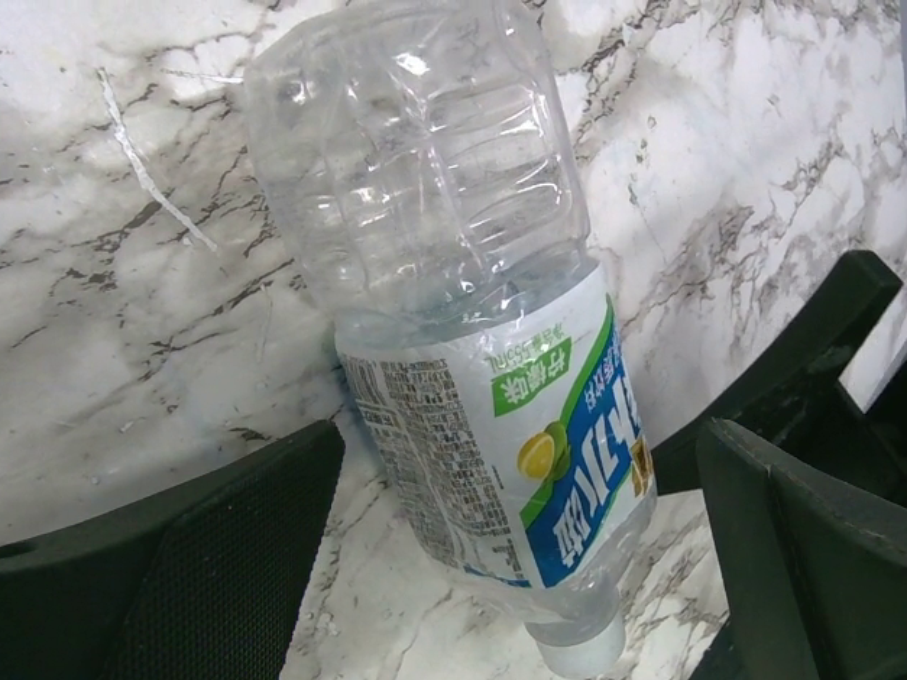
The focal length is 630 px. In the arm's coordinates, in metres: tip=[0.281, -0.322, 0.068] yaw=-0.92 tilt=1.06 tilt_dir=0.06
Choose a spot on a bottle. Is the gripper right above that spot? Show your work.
Bottle: pixel (479, 363)
Spot straight below the gripper: (517, 433)
Gap right in the picture ≈ -0.013 m
Gap up in the picture ≈ 0.017 m
Picture right, in the arm's axes = (cos(yaw), sin(yaw)) = (cos(-0.92), sin(-0.92)) = (0.606, -0.796)
Picture up, in the arm's axes = (-sin(yaw), cos(yaw)) = (0.796, 0.606)
Move = gap right · picture right + gap up · picture up = -0.013 · (0.606, -0.796) + 0.017 · (0.796, 0.606) = (0.006, 0.021) m
Target = tip + move = (0.281, -0.322) + (0.006, 0.021) = (0.287, -0.301) m
Length of the move = √(0.006² + 0.021²) = 0.022 m
Lined up (within 0.02 m)? 0.022 ≥ 0.02, so no
